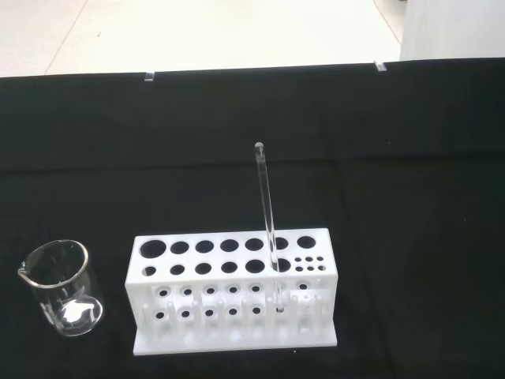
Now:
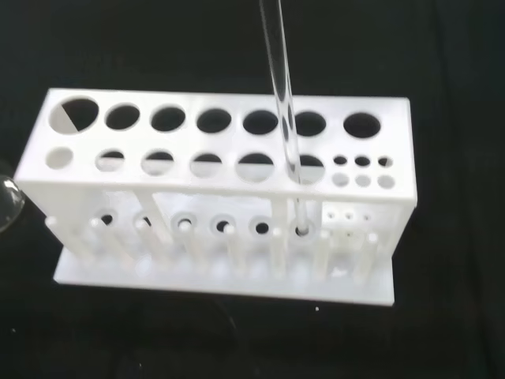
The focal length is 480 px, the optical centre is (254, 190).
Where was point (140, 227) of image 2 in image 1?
[194, 306]
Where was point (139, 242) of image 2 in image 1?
[183, 325]
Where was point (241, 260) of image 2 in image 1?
[248, 326]
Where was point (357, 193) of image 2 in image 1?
[308, 274]
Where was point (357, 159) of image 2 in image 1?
[306, 258]
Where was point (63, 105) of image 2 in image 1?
[145, 244]
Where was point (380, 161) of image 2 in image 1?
[317, 258]
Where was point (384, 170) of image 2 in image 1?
[320, 262]
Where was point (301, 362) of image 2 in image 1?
out of view
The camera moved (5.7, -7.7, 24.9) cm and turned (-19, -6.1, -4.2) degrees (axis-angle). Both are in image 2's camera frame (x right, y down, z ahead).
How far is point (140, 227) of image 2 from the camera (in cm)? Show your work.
Same point in image 1: (194, 306)
Lens distortion: small
Without the rotation = (194, 306) rotated by (19, 6.1, 4.2) degrees = (244, 142)
Disparity in x = 244 - 140 = 104 px
Pixels from centre = 244 - 254 = -10 px
Depth = (focal length * move right - pixels from centre * move ahead) / disparity = (480 * 5.7 - (-10) * 24.9) / 104 = (2736 - (-249)) / 104 = 2985 / 104 = 28.7 cm
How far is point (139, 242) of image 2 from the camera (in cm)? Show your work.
Same point in image 1: (183, 325)
Lens distortion: small
Without the rotation = (183, 325) rotated by (19, 6.1, 4.2) degrees = (233, 158)
Disparity in x = 233 - 139 = 94 px
Pixels from centre = 233 - 254 = -21 px
Depth = (focal length * move right - pixels from centre * move ahead) / disparity = (480 * 5.7 - (-21) * 24.9) / 94 = (2736 - (-522.9)) / 94 = 3258.9 / 94 = 34.7 cm
